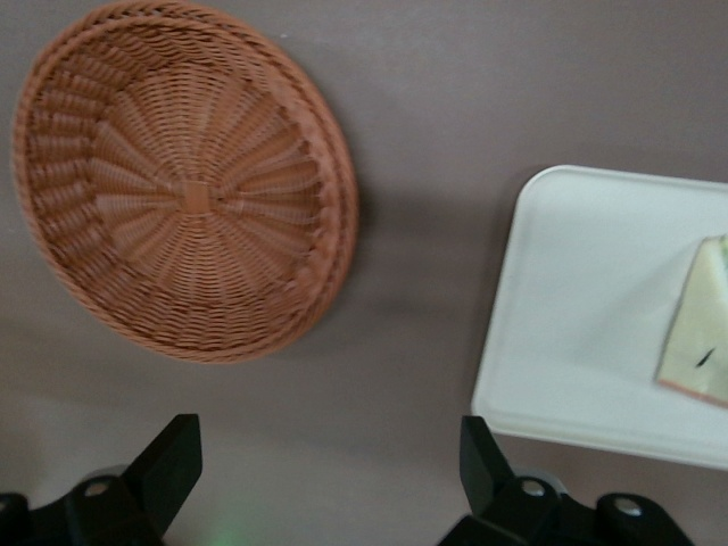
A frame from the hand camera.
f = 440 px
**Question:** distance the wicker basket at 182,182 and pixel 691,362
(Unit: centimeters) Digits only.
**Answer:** 49.2

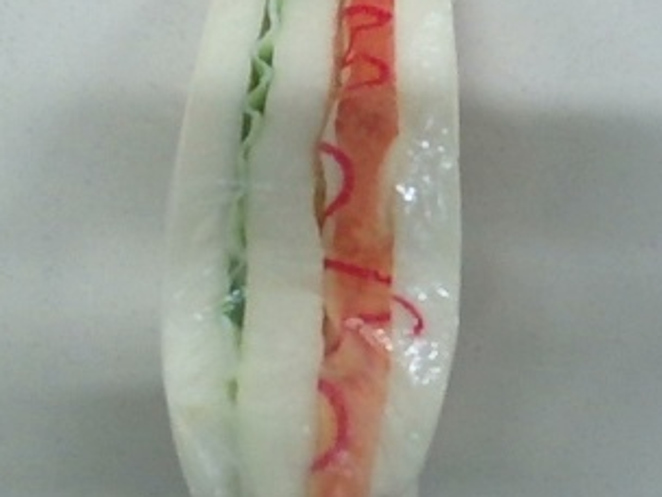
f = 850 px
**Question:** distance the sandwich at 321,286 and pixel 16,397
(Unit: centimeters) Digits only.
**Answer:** 12.5

